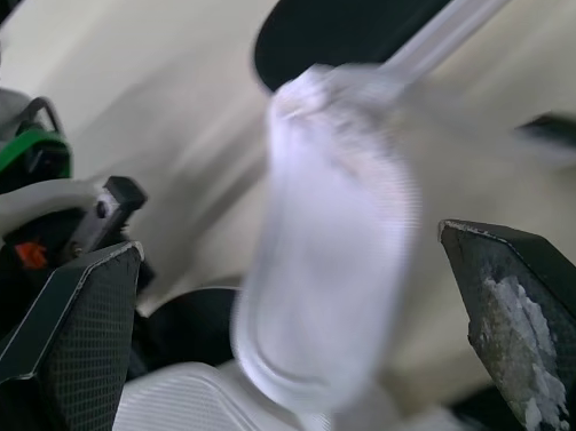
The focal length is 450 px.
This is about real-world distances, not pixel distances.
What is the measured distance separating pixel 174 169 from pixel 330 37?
106 mm

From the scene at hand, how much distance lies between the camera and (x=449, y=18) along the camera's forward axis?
0.170m

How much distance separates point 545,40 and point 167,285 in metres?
0.183

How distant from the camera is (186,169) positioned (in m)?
0.235

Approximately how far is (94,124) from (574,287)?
0.994 feet

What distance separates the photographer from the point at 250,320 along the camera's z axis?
13.7 cm

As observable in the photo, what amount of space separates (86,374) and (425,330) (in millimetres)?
109

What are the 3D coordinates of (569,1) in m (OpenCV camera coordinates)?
(0.098, -0.075, 0.161)

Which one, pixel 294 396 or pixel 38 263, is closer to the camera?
pixel 294 396

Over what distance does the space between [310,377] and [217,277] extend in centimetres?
8.7

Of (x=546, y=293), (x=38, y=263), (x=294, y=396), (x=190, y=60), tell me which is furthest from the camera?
(x=190, y=60)

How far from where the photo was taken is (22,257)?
0.160 metres

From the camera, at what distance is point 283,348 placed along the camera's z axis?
129mm

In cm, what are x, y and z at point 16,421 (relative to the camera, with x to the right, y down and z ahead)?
(-3.6, 2.7, 5.7)

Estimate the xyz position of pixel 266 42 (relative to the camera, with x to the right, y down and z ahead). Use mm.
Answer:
(-11, -83, 215)

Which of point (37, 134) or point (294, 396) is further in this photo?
point (37, 134)

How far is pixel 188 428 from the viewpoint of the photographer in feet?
0.473

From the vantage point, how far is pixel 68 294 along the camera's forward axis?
0.070 m

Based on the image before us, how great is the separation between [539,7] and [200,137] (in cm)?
15.9

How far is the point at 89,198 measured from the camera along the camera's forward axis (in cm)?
18.2

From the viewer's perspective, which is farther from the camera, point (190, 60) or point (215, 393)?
point (190, 60)

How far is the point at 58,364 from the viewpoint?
0.062 m

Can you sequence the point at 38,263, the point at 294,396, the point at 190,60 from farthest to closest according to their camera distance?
the point at 190,60
the point at 38,263
the point at 294,396
